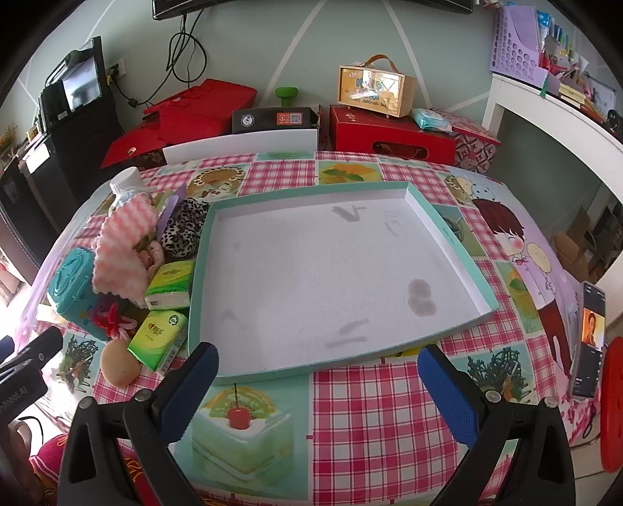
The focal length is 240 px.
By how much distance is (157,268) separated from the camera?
22.8 cm

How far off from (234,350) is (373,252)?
7.16 inches

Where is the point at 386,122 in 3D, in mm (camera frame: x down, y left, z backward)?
(-397, -184, -513)

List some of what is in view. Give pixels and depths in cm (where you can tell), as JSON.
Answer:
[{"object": "tan ball", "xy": [118, 363], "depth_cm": 16.3}, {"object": "phone", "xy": [588, 338]}, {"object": "shallow teal-rimmed tray", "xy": [447, 230], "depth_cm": 26.3}, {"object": "pink-and-white knitted cloth", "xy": [120, 250], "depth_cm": 17.9}]

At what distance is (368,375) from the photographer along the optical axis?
0.189 m

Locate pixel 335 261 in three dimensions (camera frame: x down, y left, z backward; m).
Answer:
(-0.014, -0.022, -0.262)

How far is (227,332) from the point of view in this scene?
21.0cm

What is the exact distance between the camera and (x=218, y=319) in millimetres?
219

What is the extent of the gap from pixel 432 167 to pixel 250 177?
370 millimetres

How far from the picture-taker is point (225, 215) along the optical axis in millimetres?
308

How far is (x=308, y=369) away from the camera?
18.2 centimetres

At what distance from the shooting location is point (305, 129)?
0.464 m

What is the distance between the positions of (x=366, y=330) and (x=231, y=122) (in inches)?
21.32

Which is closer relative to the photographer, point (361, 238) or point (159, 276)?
point (159, 276)

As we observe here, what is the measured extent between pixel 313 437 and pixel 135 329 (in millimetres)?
215

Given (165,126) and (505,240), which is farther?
(165,126)

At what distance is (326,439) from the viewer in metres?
0.154

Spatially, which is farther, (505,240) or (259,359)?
(505,240)
